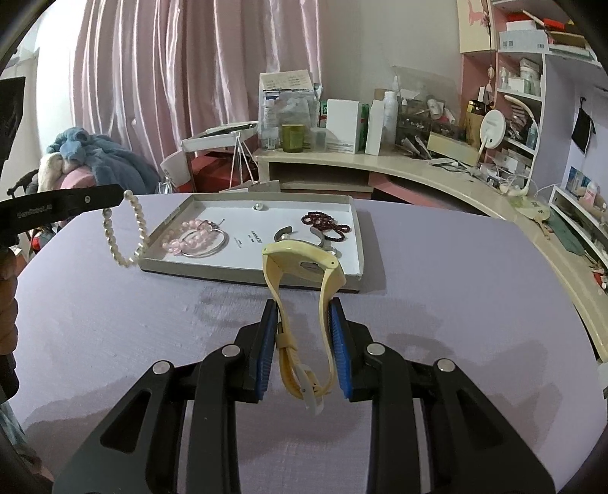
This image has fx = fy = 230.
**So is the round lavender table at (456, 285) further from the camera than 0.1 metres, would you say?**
yes

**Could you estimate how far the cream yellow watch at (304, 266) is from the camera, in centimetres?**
13

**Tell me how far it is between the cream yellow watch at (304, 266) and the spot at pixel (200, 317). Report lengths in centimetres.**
15

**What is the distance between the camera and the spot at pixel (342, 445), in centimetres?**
13

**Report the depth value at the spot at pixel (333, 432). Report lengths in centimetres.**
14

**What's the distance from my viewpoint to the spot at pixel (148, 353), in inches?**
7

